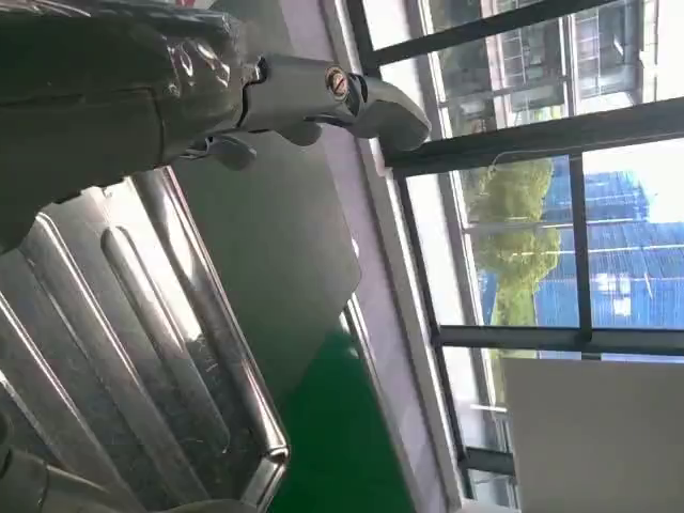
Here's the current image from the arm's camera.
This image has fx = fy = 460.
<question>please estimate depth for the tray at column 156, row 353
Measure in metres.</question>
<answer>Somewhere near 0.302 metres.</answer>
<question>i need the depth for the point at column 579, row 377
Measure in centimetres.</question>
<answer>About 263.3 centimetres from the camera.</answer>
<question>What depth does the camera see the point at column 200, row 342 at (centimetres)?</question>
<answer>I'd say 33.2 centimetres.</answer>
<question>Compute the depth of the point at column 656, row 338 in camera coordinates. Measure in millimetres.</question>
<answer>I'd say 2383 millimetres.</answer>
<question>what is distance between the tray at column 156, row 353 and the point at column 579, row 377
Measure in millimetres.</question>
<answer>The distance is about 2809 millimetres.</answer>
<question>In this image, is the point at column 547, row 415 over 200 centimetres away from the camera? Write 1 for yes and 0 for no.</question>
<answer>1</answer>
